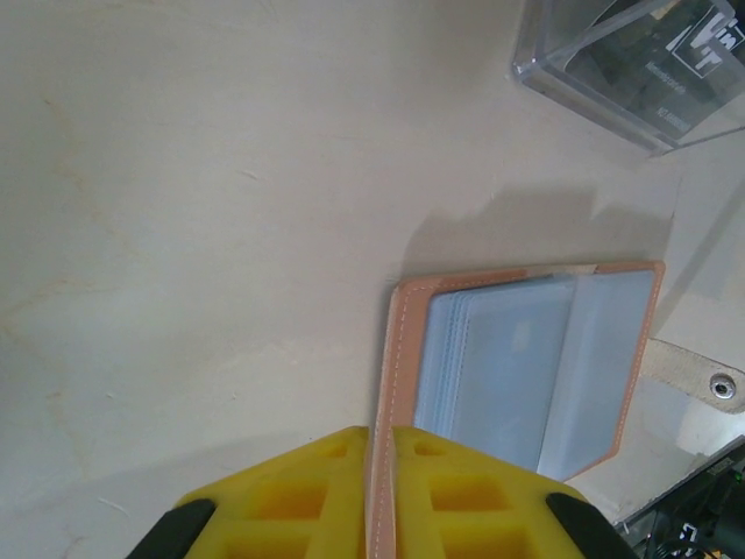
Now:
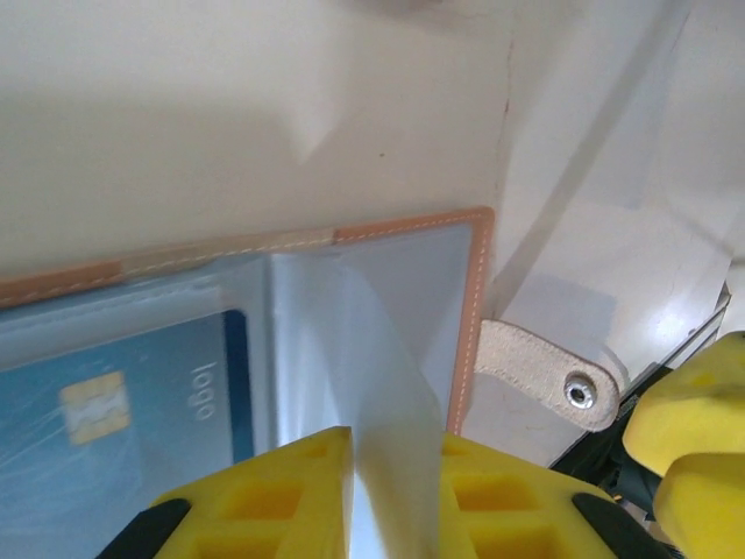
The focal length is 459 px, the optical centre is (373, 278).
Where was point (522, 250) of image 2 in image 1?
[668, 300]
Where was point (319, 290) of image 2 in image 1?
[597, 295]
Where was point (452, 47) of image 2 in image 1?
[655, 178]
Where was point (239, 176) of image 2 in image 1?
[570, 235]
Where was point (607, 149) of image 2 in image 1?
[723, 241]
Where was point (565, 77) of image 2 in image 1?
[704, 194]
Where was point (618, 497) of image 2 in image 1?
[713, 541]
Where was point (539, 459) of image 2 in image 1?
[653, 476]
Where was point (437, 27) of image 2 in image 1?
[651, 168]
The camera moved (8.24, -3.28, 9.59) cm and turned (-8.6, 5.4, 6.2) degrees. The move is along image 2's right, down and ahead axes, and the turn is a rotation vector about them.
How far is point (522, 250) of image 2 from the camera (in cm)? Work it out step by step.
Match in image 1: (668, 300)
Lens distortion: small
With the camera's turn undone = (668, 300) rotated by (8.6, -5.4, -6.2) degrees = (609, 203)
Disparity in x = 609 − 522 = 87 px
Pixels from centre = 609 − 373 = 236 px
Depth = (focal length × move right − pixels from centre × move ahead) ÷ disparity = (459 × 8.24 − 236 × 9.59) ÷ 87 = (3782.16 − 2263.24) ÷ 87 = 1518.92 ÷ 87 = 17.5 cm
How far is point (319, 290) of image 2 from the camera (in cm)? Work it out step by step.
Match in image 1: (597, 295)
Lens distortion: small
With the camera's turn undone = (597, 295) rotated by (8.6, -5.4, -6.2) degrees = (544, 205)
Disparity in x = 544 − 319 = 225 px
Pixels from centre = 544 − 373 = 171 px
Depth = (focal length × move right − pixels from centre × move ahead) ÷ disparity = (459 × 8.24 − 171 × 9.59) ÷ 225 = (3782.16 − 1639.89) ÷ 225 = 2142.27 ÷ 225 = 9.5 cm
